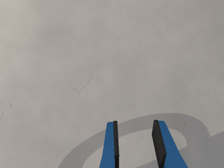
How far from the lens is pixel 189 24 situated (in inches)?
8.55

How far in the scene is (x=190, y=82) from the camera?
198 millimetres

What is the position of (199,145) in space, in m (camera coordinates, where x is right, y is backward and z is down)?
(0.071, -0.181, 0.050)

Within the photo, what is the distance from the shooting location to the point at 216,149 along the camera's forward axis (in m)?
0.182

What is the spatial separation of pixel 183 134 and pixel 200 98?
3.6 cm

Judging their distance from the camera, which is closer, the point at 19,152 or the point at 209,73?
the point at 19,152

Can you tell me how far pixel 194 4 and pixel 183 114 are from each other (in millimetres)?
116

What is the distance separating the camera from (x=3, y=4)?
19.5cm

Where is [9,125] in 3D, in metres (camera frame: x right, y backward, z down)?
(-0.077, -0.165, 0.031)

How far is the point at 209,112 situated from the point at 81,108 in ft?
0.360

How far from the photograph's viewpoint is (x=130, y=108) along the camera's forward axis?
0.598 feet

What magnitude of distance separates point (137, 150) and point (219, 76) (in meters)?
0.103

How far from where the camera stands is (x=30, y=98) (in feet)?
0.567

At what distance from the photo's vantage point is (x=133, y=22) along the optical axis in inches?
8.22

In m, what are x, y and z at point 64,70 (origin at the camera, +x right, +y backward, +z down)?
(-0.040, -0.184, -0.012)

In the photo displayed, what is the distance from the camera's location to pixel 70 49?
19.1cm

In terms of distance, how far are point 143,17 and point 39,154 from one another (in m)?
0.152

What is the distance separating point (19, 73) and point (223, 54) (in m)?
0.186

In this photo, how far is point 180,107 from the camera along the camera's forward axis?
0.189 m
